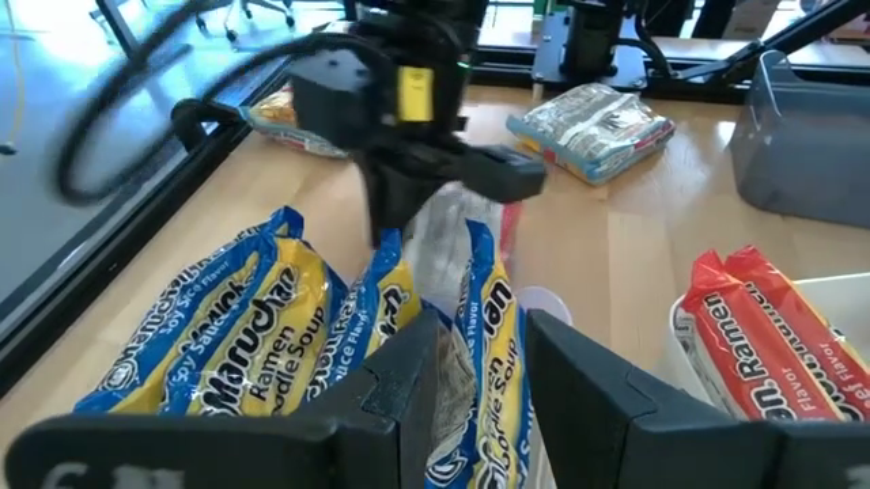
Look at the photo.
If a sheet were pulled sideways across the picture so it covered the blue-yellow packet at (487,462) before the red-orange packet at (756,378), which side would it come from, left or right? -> Left.
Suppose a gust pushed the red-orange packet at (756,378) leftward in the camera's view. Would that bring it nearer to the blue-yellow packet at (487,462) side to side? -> Yes.
